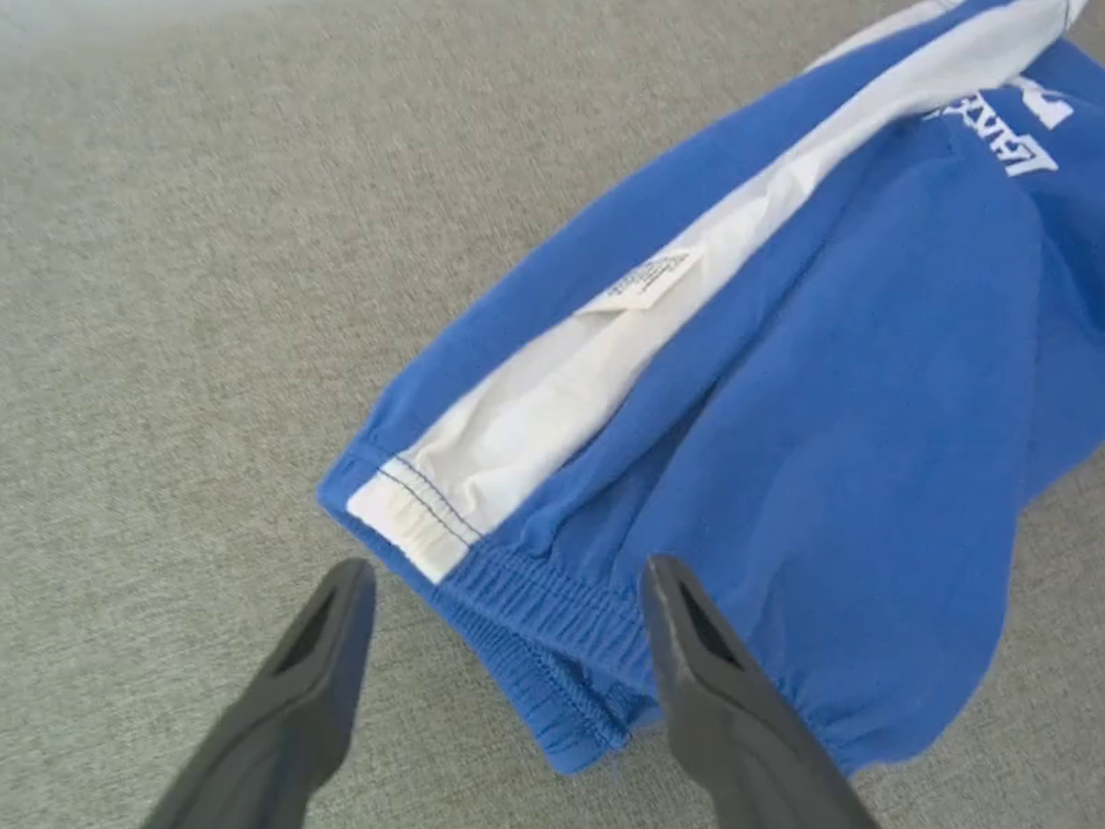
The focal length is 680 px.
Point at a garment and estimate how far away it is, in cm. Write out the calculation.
Pixel: (774, 387)
Edge pixels: (633, 175), (1007, 597)
Apparent span = √((1007 − 633)² + (597 − 175)²) = 564 px
True span ≈ 15.3 cm
Depth = focal length × true span ÷ apparent span = 680 × 15.3 ÷ 564 = 18.4 cm
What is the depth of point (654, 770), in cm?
18.0
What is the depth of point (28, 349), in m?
0.19
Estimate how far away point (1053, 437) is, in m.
0.20
